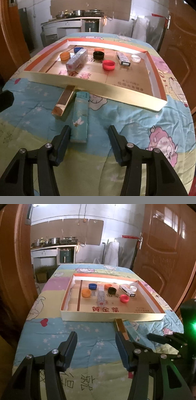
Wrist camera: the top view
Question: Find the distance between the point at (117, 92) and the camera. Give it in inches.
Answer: about 5 inches

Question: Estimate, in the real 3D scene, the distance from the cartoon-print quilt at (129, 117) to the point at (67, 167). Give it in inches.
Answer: about 5 inches

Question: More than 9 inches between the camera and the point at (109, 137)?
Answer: nope

